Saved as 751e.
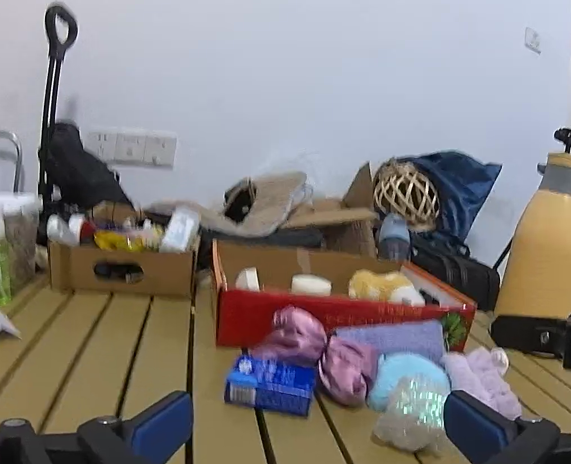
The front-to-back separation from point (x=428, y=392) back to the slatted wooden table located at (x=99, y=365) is 6.1 cm.
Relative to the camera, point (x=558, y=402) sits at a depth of 38.9 cm.
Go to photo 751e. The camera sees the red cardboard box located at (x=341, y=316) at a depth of 45.8 cm.
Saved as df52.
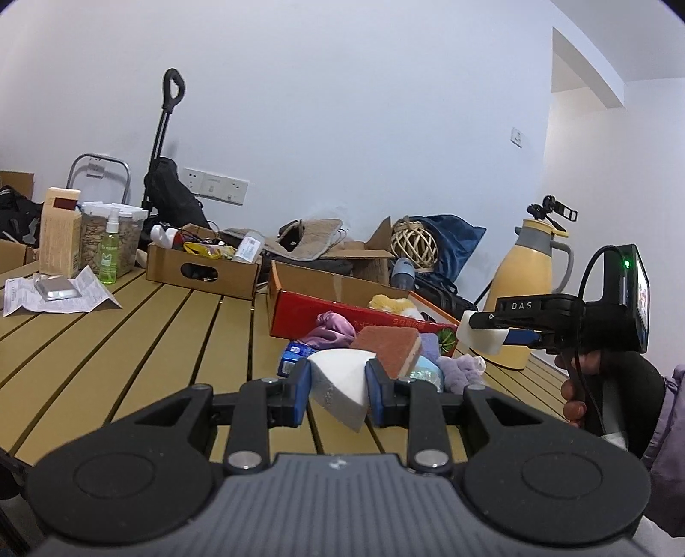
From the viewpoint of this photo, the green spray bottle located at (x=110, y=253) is 43.1 cm away.
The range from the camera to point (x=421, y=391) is 9.6 cm.
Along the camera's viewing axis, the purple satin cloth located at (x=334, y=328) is 40.0 cm out.
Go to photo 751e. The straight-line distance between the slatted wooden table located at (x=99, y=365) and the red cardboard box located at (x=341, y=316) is 26.3 cm.
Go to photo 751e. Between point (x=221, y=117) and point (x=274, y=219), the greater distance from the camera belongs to point (x=221, y=117).
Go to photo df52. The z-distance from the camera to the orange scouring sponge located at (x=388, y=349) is 32.7 cm.
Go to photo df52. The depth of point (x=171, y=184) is 82.0 cm.
